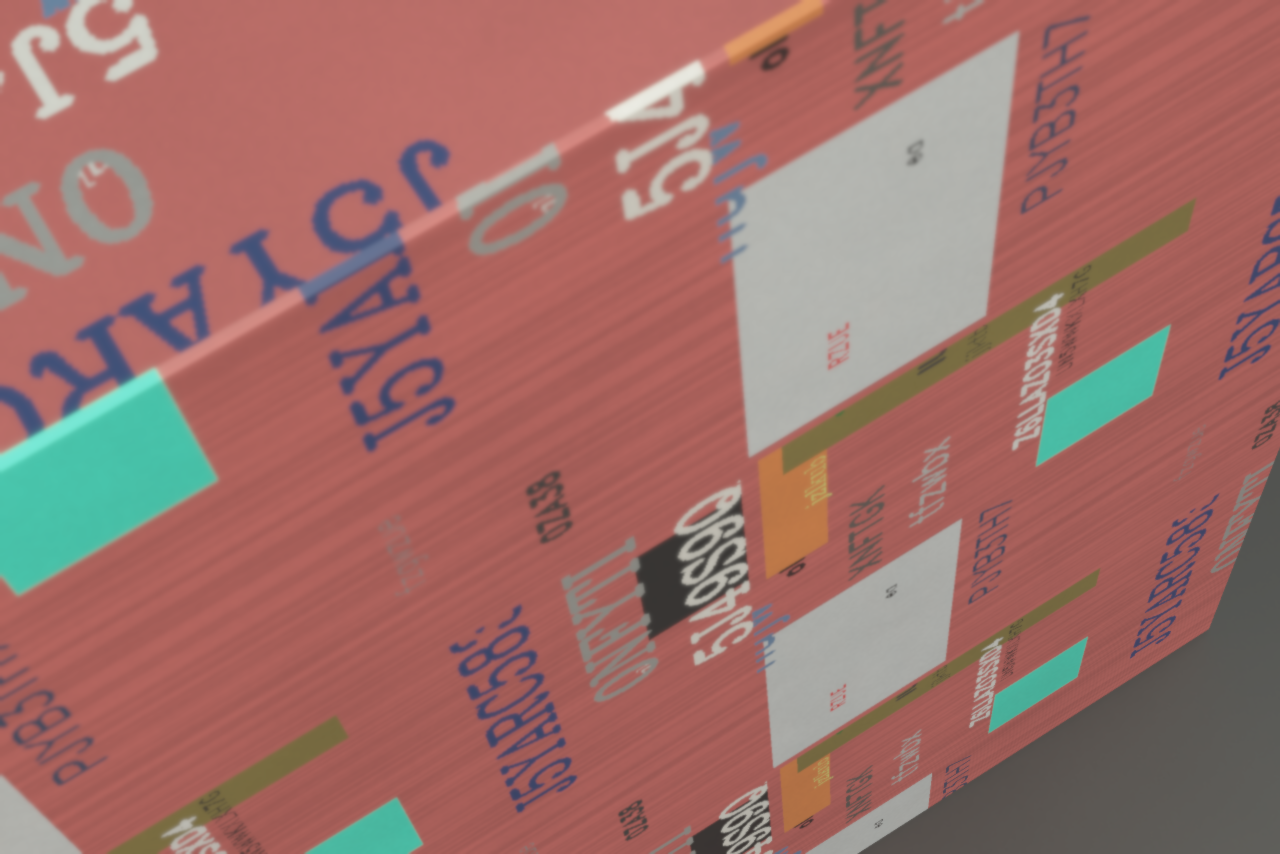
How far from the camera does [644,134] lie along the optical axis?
0.20 meters

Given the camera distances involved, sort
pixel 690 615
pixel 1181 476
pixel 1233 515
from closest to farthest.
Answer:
pixel 690 615, pixel 1181 476, pixel 1233 515

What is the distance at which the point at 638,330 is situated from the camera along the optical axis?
0.753 feet

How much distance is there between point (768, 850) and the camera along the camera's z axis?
409mm

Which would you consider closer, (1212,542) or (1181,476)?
(1181,476)

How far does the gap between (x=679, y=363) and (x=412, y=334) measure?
0.04 m

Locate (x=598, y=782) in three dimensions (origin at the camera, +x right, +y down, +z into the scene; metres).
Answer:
(-0.006, 0.048, 0.330)

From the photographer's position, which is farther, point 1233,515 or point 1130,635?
point 1130,635

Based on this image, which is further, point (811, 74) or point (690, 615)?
point (690, 615)

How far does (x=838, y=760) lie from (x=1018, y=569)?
0.05 m

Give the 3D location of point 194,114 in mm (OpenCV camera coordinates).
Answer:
(-36, -26, 200)

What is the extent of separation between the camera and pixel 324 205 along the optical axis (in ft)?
0.64

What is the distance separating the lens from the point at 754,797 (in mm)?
379

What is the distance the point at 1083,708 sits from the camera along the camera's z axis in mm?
455

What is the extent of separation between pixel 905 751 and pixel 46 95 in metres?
0.24

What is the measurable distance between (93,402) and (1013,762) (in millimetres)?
293

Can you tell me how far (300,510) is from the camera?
221 millimetres

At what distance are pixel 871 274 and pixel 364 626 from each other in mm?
63

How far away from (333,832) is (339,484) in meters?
0.08

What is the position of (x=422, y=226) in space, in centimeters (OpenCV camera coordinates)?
(-1.7, -1.6, 19.5)

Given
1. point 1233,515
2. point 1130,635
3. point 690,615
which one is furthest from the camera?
point 1130,635

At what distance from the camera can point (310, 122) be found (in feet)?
0.65

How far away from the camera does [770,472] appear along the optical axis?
276 mm
